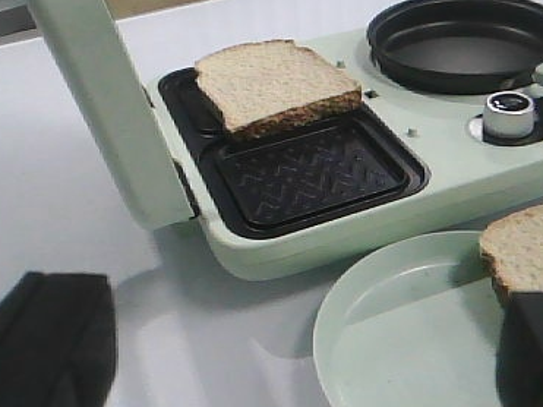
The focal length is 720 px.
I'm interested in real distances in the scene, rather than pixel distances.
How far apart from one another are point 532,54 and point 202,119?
278mm

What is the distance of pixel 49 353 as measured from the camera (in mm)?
90

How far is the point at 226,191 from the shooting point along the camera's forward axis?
0.467m

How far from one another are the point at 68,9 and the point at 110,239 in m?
0.249

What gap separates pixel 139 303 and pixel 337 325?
5.21 inches

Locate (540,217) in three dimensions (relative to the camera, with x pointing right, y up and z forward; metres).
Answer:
(0.167, -0.009, 0.439)

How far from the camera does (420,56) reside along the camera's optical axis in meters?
0.597

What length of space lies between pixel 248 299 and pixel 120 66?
7.56 inches

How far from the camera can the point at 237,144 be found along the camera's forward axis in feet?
1.655

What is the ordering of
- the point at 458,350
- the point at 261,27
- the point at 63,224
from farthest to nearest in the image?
the point at 261,27, the point at 63,224, the point at 458,350

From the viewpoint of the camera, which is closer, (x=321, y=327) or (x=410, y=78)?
(x=321, y=327)

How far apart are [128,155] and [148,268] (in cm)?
16.0

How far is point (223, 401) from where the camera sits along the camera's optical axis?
40.6 centimetres

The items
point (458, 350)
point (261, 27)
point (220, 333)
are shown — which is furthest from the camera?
point (261, 27)

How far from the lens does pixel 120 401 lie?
1.360 ft

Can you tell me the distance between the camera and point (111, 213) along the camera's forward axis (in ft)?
1.826

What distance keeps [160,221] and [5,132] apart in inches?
14.01

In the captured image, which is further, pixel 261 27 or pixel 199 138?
pixel 261 27

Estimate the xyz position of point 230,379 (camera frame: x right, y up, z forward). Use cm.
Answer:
(-2.3, -10.0, 41.7)

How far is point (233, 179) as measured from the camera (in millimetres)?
476

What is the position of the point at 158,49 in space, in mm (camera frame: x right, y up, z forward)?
(-124, 170, 791)

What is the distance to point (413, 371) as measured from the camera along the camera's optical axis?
40.0 centimetres
